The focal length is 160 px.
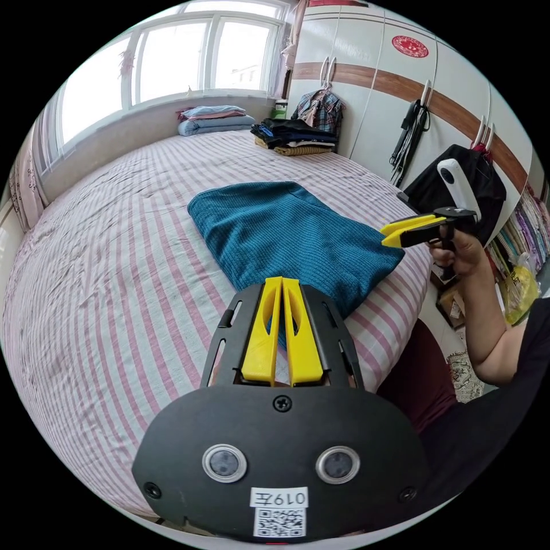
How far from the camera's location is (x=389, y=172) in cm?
105.3

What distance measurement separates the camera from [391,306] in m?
0.24

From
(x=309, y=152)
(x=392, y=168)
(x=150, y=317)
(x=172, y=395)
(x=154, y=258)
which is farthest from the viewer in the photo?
(x=392, y=168)

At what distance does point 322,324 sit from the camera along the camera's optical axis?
0.08 meters

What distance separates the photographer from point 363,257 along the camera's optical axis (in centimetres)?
24.2

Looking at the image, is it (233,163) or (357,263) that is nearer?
(357,263)

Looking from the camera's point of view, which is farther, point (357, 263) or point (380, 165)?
point (380, 165)

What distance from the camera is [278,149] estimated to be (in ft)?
2.17

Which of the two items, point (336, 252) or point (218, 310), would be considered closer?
point (218, 310)

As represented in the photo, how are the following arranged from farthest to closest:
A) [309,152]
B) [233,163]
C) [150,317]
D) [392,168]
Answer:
[392,168], [309,152], [233,163], [150,317]

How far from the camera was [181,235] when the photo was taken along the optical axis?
0.28m

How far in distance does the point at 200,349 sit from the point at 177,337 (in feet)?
0.13

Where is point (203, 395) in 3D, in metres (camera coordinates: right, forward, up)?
(-0.028, 0.047, -0.043)

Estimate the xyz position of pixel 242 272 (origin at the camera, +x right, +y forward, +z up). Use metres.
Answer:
(-0.050, 0.218, 0.010)

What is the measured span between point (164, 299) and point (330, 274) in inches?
9.90

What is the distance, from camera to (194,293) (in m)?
0.23

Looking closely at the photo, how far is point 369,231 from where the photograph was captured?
0.884 ft

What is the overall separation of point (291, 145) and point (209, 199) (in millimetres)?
582

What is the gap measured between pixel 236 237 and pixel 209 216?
90 millimetres

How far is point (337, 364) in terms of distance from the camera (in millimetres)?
64

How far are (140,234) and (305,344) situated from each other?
15.98 inches

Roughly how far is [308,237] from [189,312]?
8.88 inches

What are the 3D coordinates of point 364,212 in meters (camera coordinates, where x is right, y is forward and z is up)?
(0.253, 0.410, 0.198)
